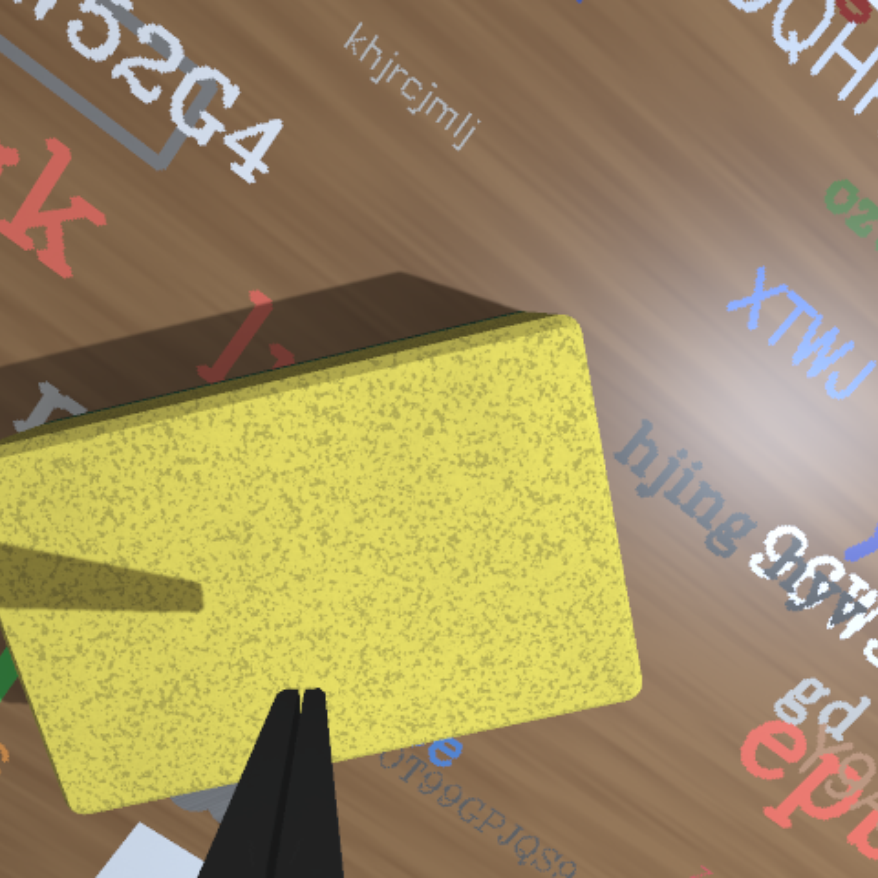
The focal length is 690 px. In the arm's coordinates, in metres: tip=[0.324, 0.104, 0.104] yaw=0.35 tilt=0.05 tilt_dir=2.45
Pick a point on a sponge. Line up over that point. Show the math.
Sponge: pixel (308, 556)
Spot straight below the gripper: (319, 615)
Gap right in the image ≈ -0.002 m
Gap up in the image ≈ 0.011 m
Image right, in the arm's axes = (cos(yaw), sin(yaw)) = (cos(0.35), sin(0.35)) = (0.939, 0.343)
Image up, in the arm's axes = (-sin(yaw), cos(yaw)) = (-0.343, 0.939)
Move = gap right * image right + gap up * image up = -0.002 * (0.939, 0.343) + 0.011 * (-0.343, 0.939) = (-0.006, 0.010) m
Target = tip + move = (0.324, 0.104) + (-0.006, 0.010) = (0.318, 0.114) m
Length of the move = sqrt((-0.006)^2 + 0.010^2) = 0.012 m
Lined up already (within 0.02 m)? 0.012 < 0.02, so yes
